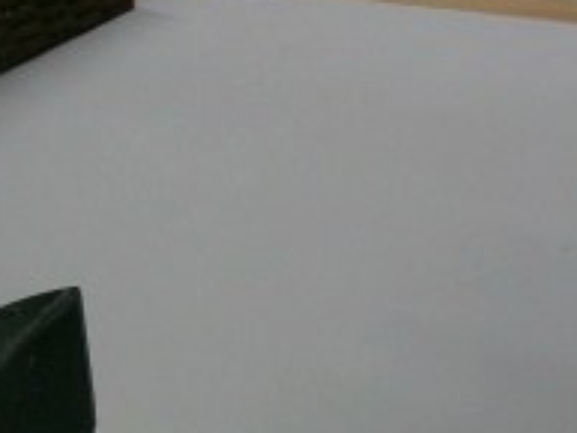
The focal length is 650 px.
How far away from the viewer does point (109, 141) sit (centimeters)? 39.3 cm
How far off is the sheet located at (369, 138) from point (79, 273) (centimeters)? 16.2 cm
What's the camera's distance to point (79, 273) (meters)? 0.297 m
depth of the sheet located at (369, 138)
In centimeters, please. 35.0 cm
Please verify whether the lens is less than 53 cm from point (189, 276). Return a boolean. True
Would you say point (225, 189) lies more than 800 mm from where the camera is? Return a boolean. False
